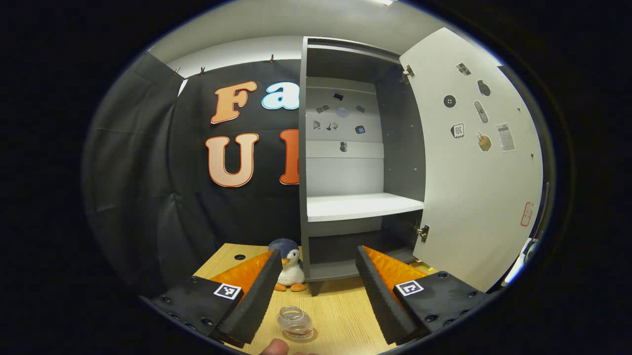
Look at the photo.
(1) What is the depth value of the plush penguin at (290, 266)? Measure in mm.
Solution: It's roughly 425 millimeters from the lens.
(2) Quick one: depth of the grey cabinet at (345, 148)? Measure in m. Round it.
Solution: 0.62 meters from the camera.
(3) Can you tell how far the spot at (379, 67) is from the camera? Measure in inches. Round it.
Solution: Its depth is about 17 inches.
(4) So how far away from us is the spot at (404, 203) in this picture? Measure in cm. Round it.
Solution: The depth is 40 centimeters.
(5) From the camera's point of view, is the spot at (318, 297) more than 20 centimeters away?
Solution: yes
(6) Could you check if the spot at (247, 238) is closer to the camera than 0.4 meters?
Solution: no
